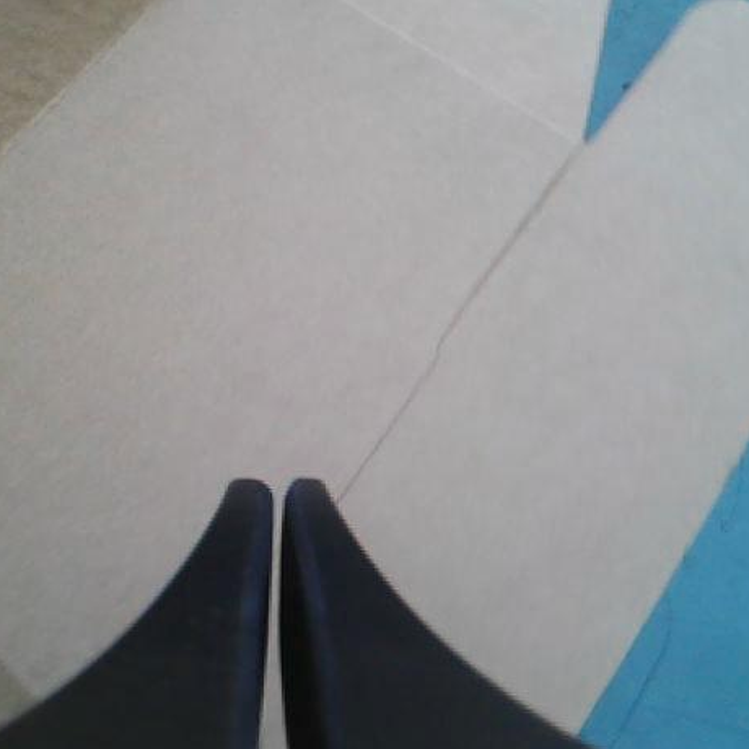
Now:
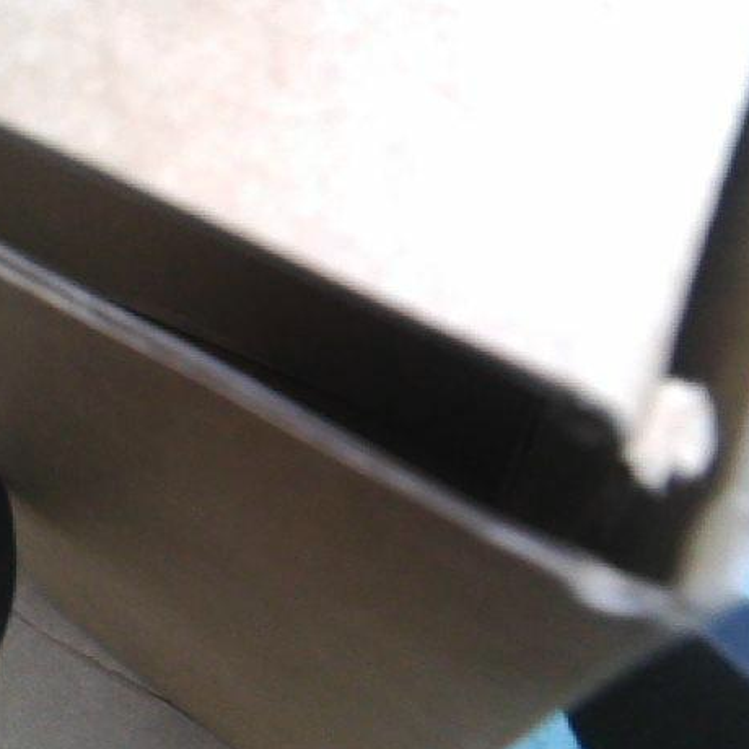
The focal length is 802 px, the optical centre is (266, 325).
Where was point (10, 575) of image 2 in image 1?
on the gripper
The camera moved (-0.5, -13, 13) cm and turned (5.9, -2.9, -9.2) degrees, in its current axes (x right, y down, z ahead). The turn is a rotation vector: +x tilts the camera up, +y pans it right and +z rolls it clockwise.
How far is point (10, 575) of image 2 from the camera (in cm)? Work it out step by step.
In image 1: it moves with the camera, so can't triangulate
Depth by eye ≈ 12.0 cm
